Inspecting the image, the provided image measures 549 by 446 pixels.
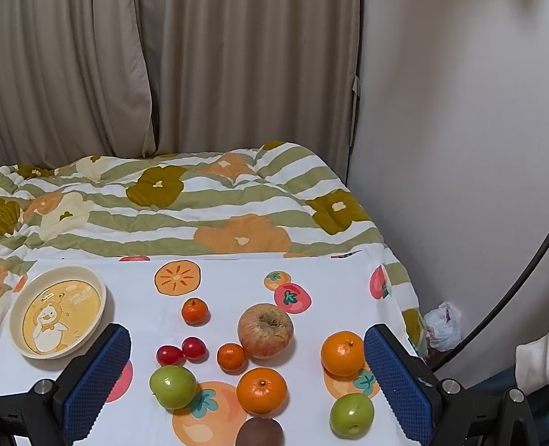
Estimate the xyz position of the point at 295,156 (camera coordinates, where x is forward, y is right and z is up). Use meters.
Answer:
(1.166, 0.091, 0.288)

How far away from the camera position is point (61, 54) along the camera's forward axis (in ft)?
2.90

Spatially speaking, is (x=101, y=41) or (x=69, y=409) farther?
(x=101, y=41)

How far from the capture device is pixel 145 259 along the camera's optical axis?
482 mm

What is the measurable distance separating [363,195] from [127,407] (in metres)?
1.34

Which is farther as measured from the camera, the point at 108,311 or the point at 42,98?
the point at 42,98

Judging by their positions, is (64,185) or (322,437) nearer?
(322,437)

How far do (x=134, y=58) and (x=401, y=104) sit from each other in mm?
1125

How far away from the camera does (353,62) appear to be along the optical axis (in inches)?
47.21

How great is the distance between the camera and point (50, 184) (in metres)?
1.05

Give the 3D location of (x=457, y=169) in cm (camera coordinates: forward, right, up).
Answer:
(71.8, 57.7, 17.9)

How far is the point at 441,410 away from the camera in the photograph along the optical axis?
5.8cm

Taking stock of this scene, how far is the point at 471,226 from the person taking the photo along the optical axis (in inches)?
26.48

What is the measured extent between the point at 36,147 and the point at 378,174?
186.5cm

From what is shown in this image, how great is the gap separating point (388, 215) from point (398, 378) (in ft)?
3.85

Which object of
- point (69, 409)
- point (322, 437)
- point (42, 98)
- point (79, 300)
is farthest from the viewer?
point (42, 98)

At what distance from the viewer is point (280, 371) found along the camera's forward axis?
321mm

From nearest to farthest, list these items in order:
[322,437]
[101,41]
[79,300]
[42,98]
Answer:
[322,437] < [79,300] < [101,41] < [42,98]

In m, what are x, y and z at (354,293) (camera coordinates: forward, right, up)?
(0.442, 0.136, -0.115)

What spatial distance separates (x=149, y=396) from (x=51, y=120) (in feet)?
5.25

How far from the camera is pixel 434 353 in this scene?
2.283ft

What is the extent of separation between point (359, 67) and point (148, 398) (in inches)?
60.67

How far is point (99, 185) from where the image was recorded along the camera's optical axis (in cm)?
102.8
